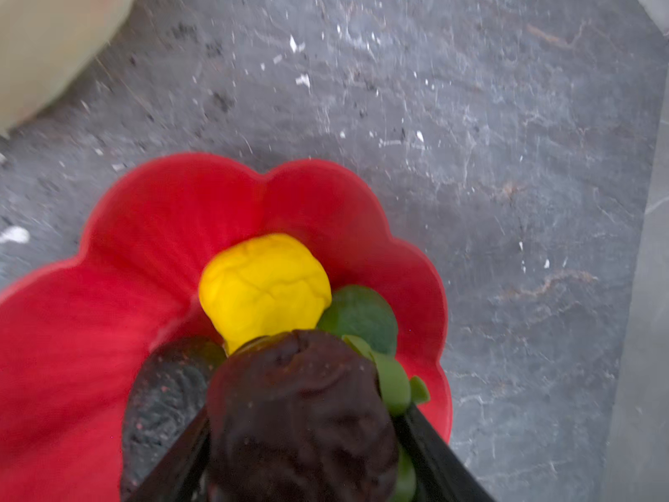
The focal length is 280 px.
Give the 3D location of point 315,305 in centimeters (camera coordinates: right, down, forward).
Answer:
(-1.1, 2.8, 15.3)

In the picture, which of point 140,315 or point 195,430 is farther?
point 140,315

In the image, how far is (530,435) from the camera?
12.63 inches

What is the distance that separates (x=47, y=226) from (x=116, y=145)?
56mm

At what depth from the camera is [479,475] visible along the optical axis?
0.945ft

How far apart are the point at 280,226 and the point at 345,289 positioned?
58 millimetres

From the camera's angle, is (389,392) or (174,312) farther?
(174,312)

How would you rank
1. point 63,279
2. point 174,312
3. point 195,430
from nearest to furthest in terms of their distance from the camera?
point 195,430 → point 63,279 → point 174,312

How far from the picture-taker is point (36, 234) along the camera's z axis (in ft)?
0.470

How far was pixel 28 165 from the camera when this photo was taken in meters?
0.141

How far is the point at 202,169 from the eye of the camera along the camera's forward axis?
0.134 metres

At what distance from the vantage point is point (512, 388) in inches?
12.17

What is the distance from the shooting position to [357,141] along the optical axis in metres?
0.230

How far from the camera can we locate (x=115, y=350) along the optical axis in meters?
0.150

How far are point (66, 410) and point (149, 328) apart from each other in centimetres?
5.0

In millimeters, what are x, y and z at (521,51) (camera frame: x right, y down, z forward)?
(198, -200, 317)

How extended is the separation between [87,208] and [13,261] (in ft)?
0.143
